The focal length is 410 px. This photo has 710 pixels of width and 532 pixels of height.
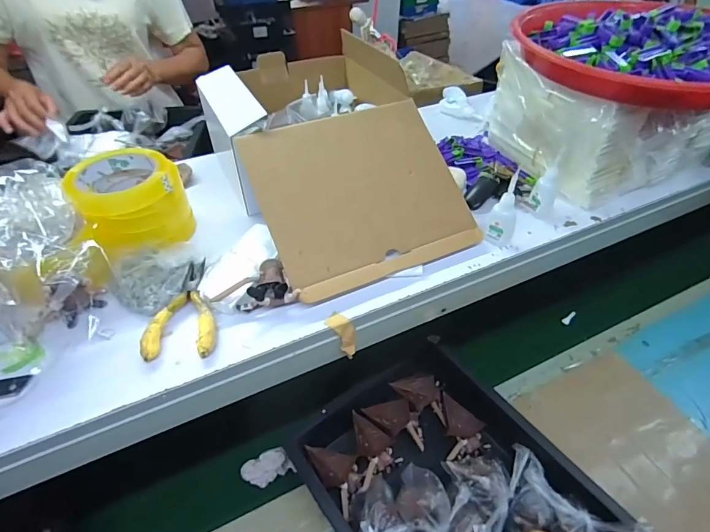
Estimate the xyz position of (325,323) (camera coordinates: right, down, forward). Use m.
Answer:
(-0.030, 0.058, 0.413)

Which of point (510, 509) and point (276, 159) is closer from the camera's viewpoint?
point (276, 159)

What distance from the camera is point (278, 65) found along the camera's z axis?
649 millimetres

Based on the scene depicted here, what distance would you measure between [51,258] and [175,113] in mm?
725

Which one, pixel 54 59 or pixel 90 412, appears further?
pixel 54 59

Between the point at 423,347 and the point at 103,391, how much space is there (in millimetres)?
500

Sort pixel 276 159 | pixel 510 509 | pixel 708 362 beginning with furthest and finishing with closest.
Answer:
pixel 708 362 → pixel 510 509 → pixel 276 159

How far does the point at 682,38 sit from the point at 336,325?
535 mm

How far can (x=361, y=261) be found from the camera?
0.454 m

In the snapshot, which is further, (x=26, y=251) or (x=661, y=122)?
(x=661, y=122)

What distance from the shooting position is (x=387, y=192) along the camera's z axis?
50.4 cm

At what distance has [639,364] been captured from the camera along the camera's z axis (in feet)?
2.615

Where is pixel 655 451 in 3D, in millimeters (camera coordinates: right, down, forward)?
(506, 312, 692)

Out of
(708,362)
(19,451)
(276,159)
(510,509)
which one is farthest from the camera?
(708,362)

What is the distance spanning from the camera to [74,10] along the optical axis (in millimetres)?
897

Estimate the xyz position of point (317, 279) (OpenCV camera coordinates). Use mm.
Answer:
(-39, 15, 432)

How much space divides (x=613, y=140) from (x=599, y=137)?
0.026m

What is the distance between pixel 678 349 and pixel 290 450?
2.610ft

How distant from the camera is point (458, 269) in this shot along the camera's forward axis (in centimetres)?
47.0

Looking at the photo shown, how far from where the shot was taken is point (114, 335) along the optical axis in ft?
1.326

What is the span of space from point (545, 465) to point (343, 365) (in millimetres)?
339

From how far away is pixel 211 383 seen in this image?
0.377m

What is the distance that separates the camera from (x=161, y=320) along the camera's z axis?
1.314 ft
